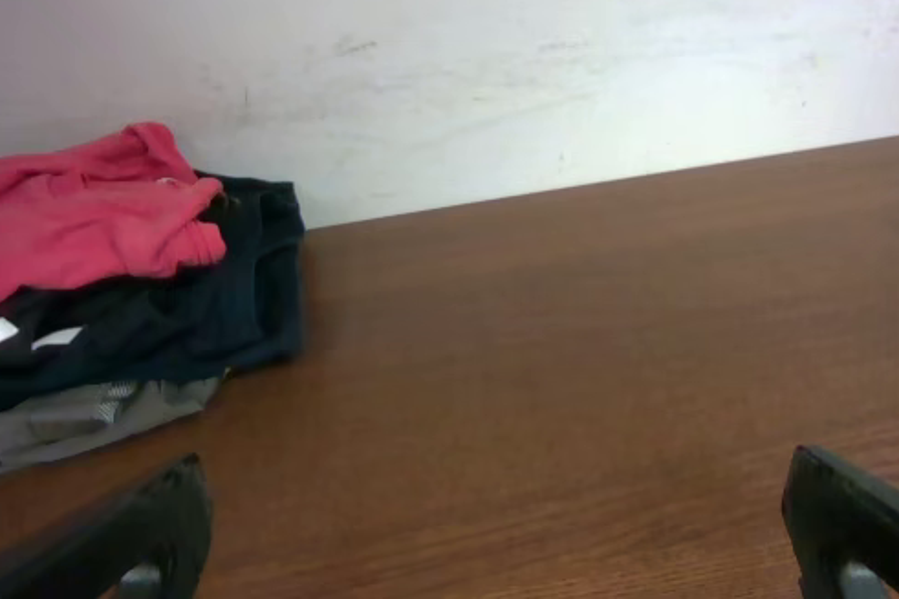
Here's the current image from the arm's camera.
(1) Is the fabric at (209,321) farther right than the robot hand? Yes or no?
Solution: no
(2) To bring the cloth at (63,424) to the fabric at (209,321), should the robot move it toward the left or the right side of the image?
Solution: right
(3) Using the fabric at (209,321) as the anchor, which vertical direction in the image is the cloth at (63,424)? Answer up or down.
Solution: down
